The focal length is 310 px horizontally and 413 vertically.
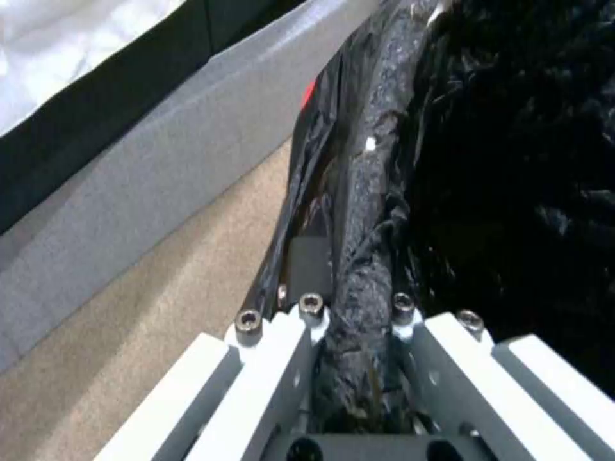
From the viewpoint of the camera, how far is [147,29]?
12.28 inches

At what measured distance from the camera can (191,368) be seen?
76 millimetres

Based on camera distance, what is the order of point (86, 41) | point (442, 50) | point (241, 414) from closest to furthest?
1. point (241, 414)
2. point (442, 50)
3. point (86, 41)

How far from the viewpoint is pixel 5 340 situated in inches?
15.56

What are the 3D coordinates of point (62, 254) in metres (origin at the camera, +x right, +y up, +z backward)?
(-0.317, -0.024, -0.401)

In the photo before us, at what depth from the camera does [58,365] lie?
43.1 centimetres

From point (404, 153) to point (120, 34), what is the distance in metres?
0.297

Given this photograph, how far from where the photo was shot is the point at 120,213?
44.2 centimetres

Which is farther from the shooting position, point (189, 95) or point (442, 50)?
point (189, 95)

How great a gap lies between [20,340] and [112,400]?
0.136 m

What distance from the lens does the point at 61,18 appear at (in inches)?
9.64

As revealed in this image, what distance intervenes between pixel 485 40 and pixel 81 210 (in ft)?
1.471

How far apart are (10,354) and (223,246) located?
30.2 centimetres

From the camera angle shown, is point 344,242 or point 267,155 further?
point 267,155

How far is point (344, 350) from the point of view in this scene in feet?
0.301

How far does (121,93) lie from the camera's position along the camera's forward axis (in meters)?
0.361

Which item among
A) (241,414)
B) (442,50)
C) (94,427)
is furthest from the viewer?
(94,427)

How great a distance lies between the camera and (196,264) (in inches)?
20.67

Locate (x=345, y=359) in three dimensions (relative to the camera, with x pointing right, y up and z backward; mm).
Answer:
(11, -28, -91)

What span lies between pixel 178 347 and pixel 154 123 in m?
0.241

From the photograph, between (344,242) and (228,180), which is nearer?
(344,242)

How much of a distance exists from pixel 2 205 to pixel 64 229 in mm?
93

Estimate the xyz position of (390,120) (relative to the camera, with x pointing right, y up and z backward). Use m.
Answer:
(0.033, 0.032, -0.123)
